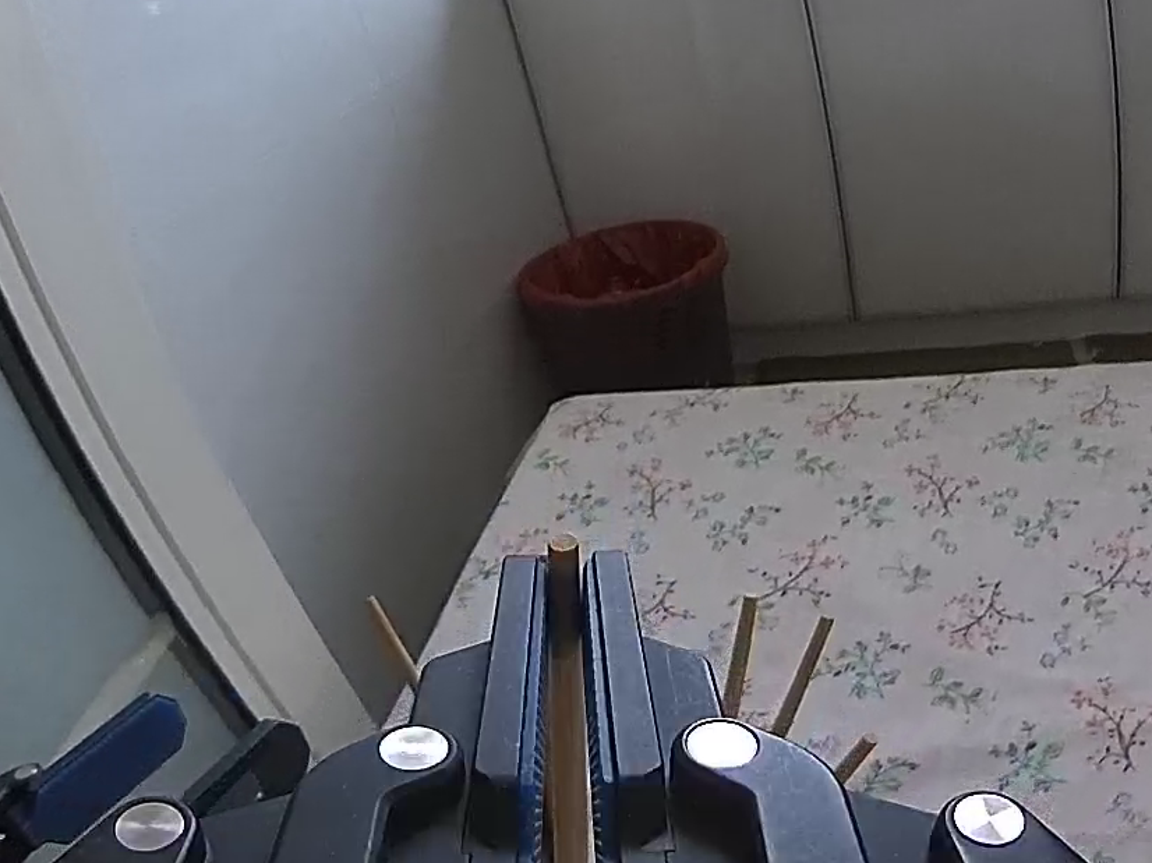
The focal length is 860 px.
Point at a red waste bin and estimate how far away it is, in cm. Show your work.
Pixel: (621, 307)
Endpoints: (525, 314), (724, 301)
Apparent size = √((724 − 525)² + (314 − 301)²) = 199 px
Physical size ≈ 23.6 cm
Depth = focal length × physical size ÷ apparent size = 860 × 23.6 ÷ 199 = 102.0 cm
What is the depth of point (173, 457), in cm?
41.3
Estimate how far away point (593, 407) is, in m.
0.716
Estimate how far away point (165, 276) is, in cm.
56.2
